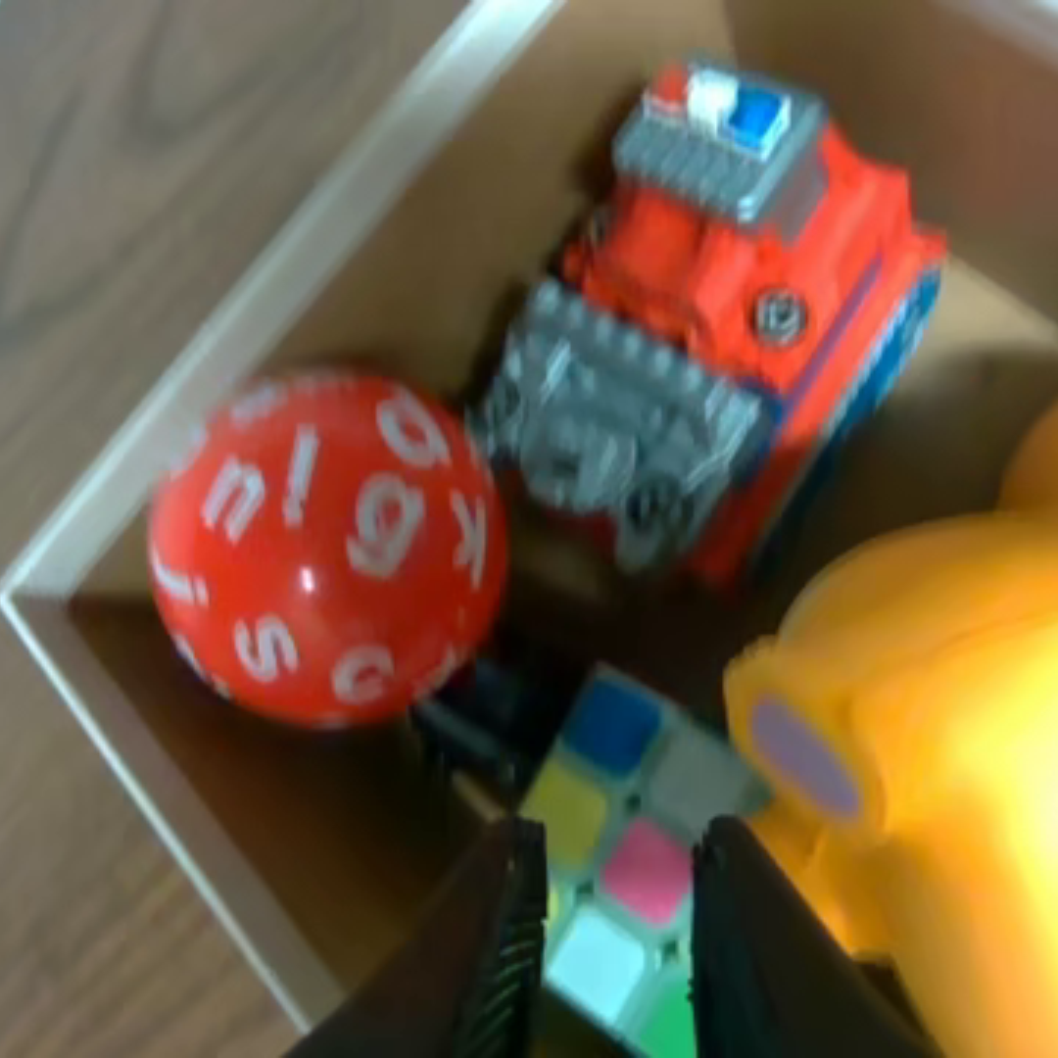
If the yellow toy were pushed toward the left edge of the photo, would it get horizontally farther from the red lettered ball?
No.
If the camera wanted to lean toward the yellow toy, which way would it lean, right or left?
Right.
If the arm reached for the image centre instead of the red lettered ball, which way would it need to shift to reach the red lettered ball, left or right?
Left.
